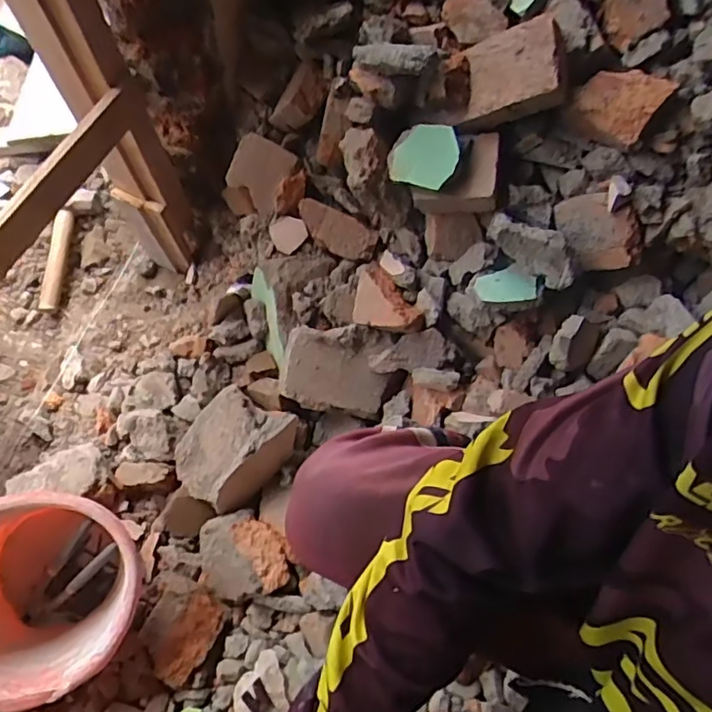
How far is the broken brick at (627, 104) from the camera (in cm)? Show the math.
Edges: (642, 71), (589, 140)
True size ≈ 11.7 cm
Size in the image = sqrt((642 - 589)^2 + (140 - 71)^2) = 87 px
Focal length ≈ 580 px
Distance from the camera = focal length * true size / size in the image = 580 * 11.7 / 87 = 78.0 cm
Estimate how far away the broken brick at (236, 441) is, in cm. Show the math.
Edges: (290, 413), (217, 514)
True size ≈ 18.1 cm
Size in the image = sqrt((290 - 217)^2 + (514 - 413)^2) = 125 px
Distance from the camera = focal length * true size / size in the image = 580 * 18.1 / 125 = 84.0 cm
